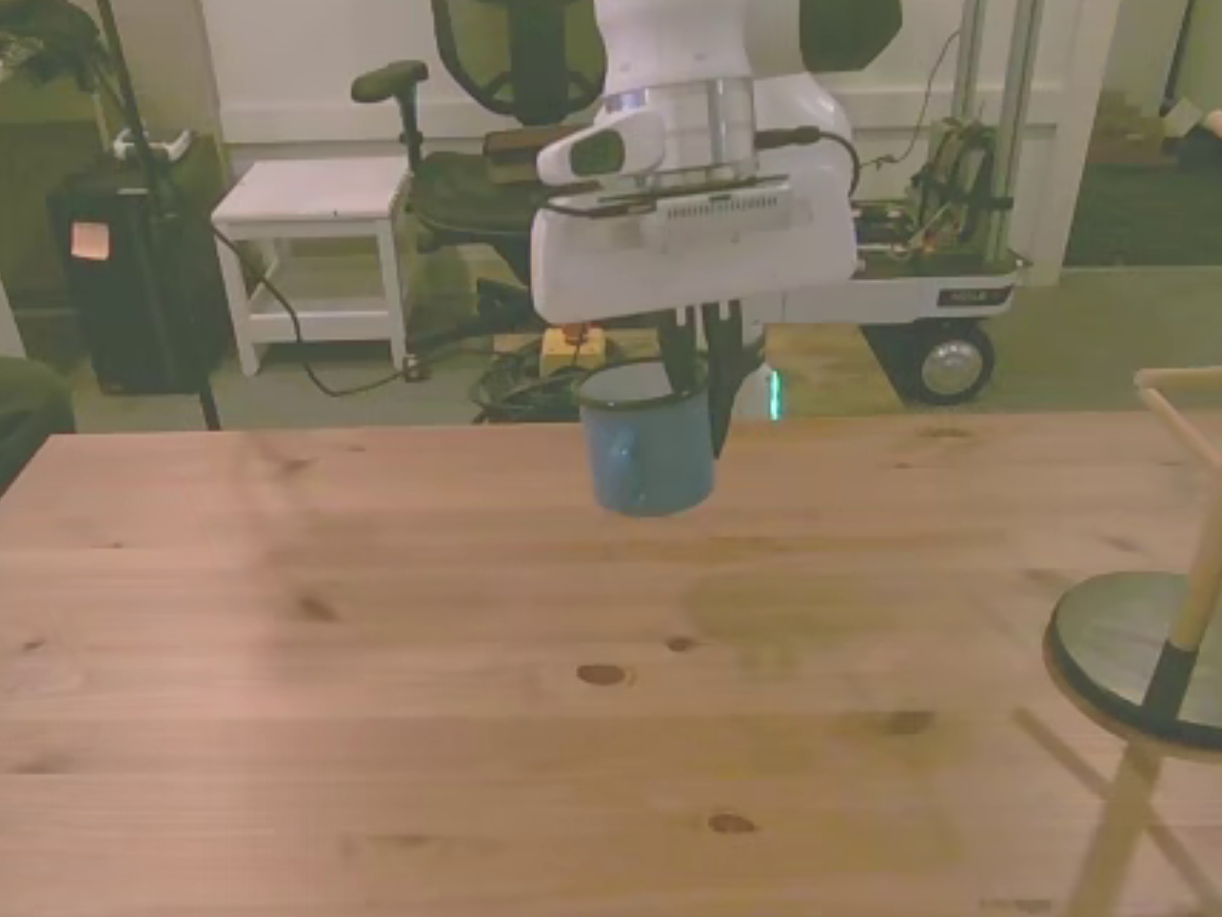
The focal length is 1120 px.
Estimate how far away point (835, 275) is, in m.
0.689
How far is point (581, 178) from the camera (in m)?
0.639
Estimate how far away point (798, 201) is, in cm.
67.5
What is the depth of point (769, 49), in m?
0.690
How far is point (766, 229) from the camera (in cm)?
67.5
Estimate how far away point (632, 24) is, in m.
0.622
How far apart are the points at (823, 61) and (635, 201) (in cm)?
15.9
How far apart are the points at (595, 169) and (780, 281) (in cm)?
13.6
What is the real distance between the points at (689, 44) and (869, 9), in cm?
12.7
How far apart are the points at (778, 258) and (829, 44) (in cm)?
13.3
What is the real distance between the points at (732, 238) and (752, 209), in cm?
2.1
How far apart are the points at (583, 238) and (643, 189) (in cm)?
4.5
